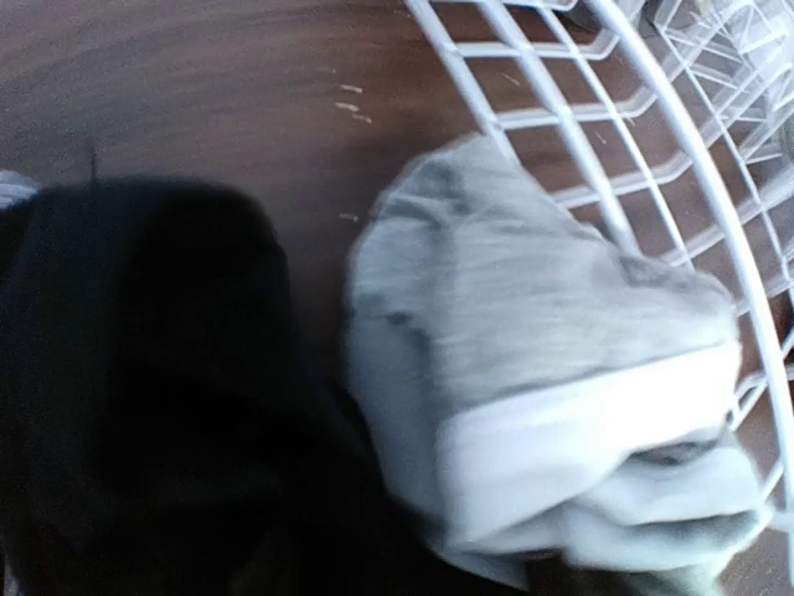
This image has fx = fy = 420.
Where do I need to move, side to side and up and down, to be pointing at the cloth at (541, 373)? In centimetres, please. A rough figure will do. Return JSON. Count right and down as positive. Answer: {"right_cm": 2, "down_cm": -5}
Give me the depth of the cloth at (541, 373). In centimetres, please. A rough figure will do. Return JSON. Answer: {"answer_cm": 6}
